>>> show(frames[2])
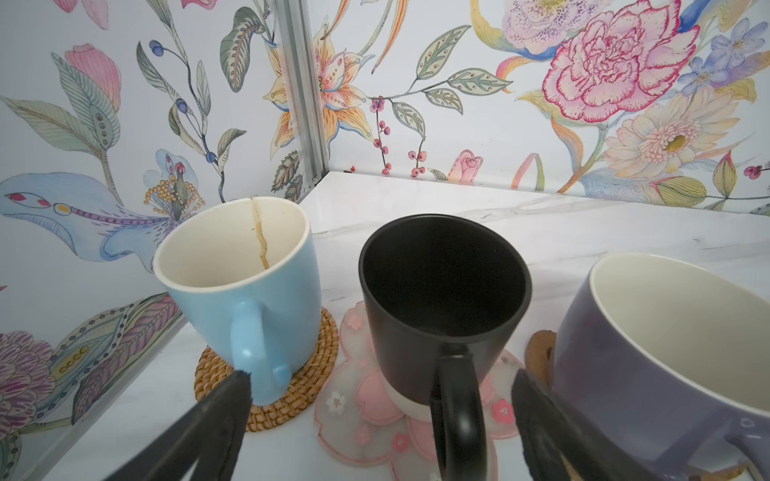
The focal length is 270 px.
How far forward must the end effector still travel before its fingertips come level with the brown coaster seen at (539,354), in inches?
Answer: 3.4 inches
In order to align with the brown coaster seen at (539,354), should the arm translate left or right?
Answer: right
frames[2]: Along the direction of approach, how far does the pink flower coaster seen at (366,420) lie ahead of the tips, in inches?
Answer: 1.9 inches
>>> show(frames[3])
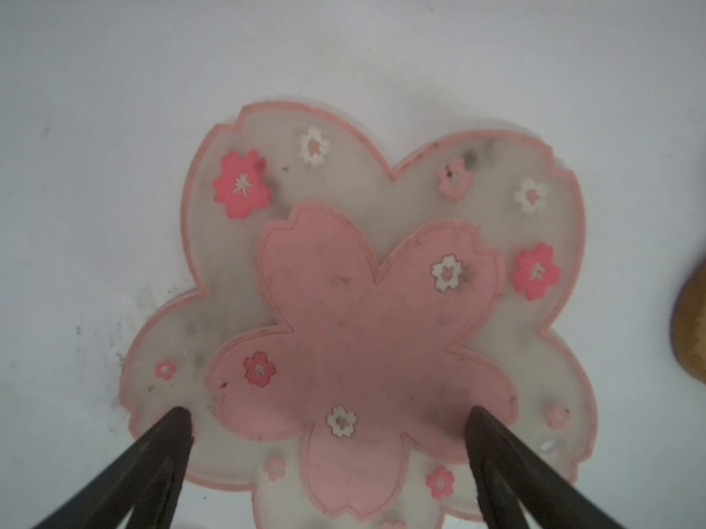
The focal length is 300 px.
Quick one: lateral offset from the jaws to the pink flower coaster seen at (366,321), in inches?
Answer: right: 0.5 inches
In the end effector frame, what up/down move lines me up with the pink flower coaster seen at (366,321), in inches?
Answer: up: 1.1 inches
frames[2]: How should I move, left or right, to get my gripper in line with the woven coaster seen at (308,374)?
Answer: left
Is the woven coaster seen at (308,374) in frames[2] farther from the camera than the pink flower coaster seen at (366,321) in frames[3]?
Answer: yes
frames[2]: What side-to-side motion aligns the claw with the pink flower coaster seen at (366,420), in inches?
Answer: left: 0.3 inches
